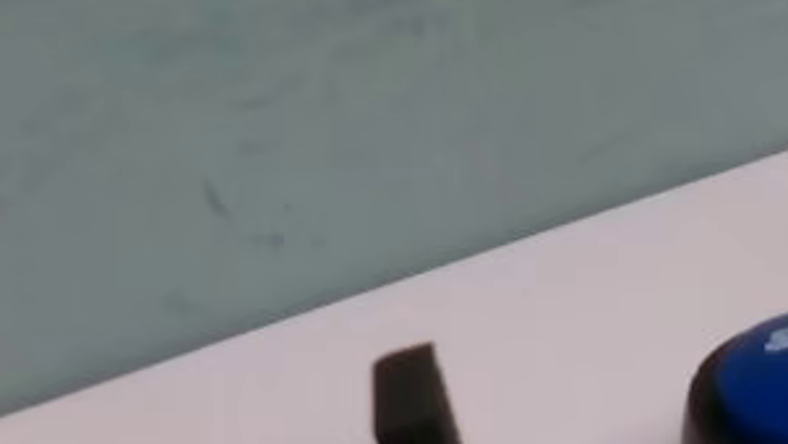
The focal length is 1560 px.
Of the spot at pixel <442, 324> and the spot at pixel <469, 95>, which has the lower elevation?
The spot at pixel <442, 324>.
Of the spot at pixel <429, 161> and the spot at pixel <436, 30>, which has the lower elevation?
The spot at pixel <429, 161>.
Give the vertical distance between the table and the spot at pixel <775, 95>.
2.0 cm.
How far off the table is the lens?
22.9 cm.
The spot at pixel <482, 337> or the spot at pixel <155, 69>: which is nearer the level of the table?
The spot at pixel <482, 337>.
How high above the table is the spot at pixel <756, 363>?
4.2 cm.
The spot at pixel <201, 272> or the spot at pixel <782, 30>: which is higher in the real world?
The spot at pixel <782, 30>.
